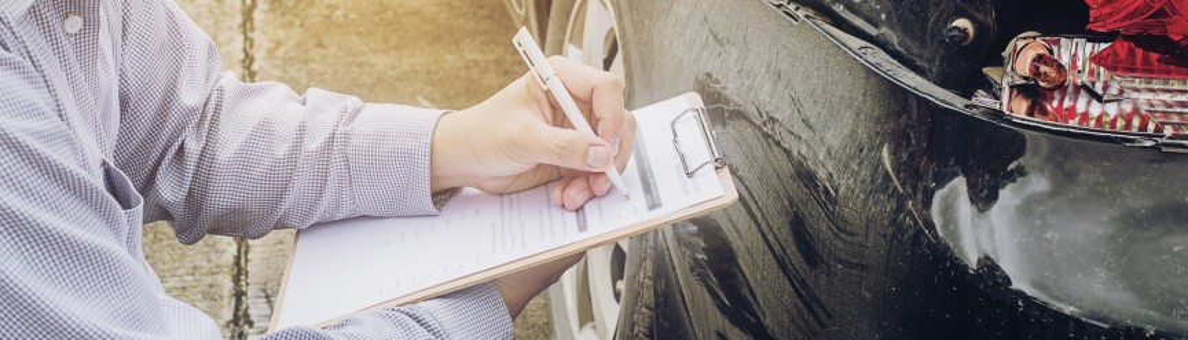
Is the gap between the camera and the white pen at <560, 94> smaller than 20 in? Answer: No.
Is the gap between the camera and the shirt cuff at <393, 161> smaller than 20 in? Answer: No.
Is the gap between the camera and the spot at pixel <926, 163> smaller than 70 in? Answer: Yes.
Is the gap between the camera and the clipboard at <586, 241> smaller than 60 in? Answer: Yes.
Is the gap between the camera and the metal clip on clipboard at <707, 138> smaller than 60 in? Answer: Yes.
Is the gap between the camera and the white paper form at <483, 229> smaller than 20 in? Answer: No.
